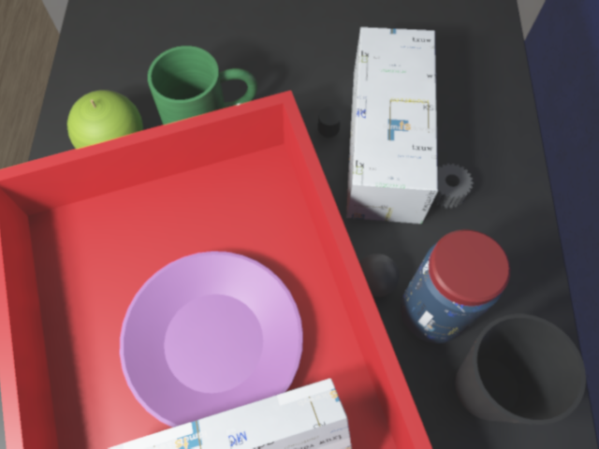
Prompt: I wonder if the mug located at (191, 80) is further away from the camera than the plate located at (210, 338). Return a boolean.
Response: True

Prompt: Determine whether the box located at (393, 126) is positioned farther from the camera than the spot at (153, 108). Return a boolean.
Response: False

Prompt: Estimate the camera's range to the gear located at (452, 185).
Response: Roughly 58.8 cm.

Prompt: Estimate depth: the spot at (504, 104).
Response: Roughly 63.4 cm.

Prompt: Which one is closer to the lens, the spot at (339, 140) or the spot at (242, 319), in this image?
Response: The spot at (242, 319).

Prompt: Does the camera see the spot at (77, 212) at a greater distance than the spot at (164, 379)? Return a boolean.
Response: True

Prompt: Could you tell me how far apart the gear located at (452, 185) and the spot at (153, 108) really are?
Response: Roughly 33.5 cm.

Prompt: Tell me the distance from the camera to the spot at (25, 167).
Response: Roughly 51.1 cm.

